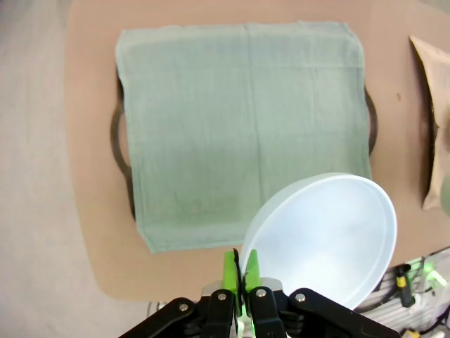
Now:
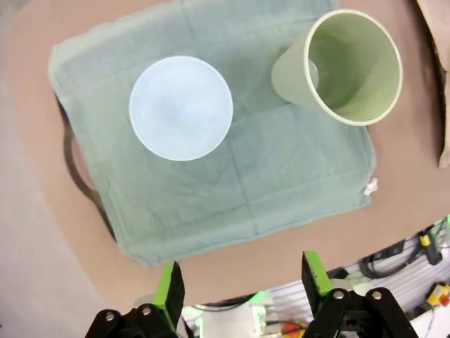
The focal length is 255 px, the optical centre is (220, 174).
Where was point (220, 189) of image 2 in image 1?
[241, 189]
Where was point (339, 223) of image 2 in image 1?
hidden
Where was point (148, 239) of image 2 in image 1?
[166, 223]
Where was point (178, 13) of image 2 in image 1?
[241, 36]
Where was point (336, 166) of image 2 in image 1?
hidden
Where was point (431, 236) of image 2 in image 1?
[407, 279]
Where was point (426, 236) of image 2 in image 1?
[402, 278]
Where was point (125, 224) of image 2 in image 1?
[148, 204]
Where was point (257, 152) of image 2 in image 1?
[278, 164]
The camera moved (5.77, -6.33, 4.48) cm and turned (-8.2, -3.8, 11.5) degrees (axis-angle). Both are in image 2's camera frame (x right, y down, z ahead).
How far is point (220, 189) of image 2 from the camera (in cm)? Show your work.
Match in image 1: (241, 189)
Lens distortion: small
Without the rotation = (241, 189) rotated by (8.2, 3.8, -11.5) degrees = (257, 146)
Parallax in y = 146 - 189 = -43 px
Pixels from centre = 146 - 174 = -28 px
Depth = (focal length * move down - pixels from centre * move ahead) / parallax = (255 * (-6.33) - (-28) * 4.48) / (-43) = (-1614.15 - (-125.44)) / (-43) = -1488.71 / (-43) = 34.6 cm
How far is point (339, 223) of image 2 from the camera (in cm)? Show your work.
Match in image 1: hidden, so can't triangulate
Depth ~ 39.1 cm
